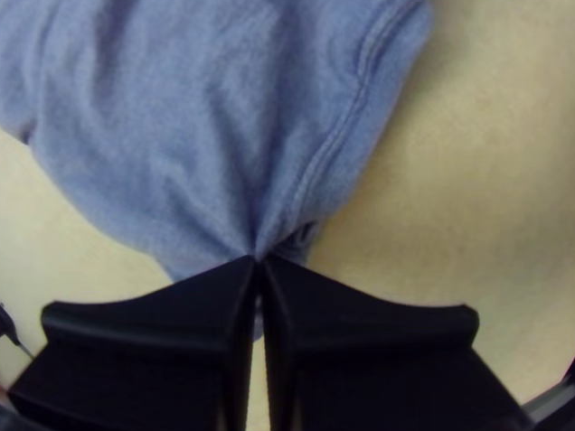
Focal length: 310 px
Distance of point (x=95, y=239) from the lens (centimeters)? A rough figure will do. 16 centimeters
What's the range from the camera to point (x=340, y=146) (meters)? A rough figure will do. 0.11 meters
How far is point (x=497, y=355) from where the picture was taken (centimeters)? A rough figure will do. 14 centimeters
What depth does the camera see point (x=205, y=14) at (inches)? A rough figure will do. 4 inches
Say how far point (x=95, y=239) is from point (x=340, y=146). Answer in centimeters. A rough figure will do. 15 centimeters
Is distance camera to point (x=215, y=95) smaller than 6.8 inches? yep
